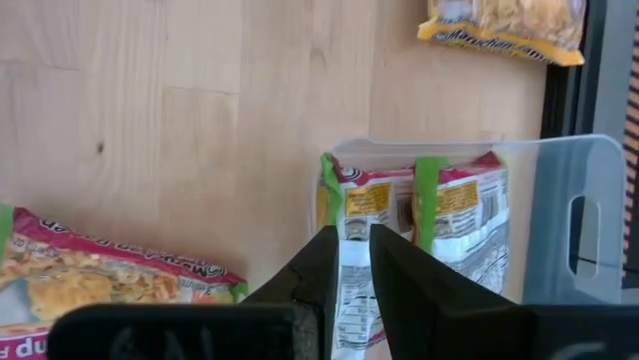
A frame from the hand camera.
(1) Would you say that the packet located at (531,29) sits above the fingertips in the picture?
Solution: Yes.
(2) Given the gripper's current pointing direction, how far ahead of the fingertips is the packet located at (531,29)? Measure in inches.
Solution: Estimated 6 in.
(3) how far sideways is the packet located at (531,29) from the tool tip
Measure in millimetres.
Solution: 138 mm right or so.
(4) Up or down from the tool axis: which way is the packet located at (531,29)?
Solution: You'd move up.
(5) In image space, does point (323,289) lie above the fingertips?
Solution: No.
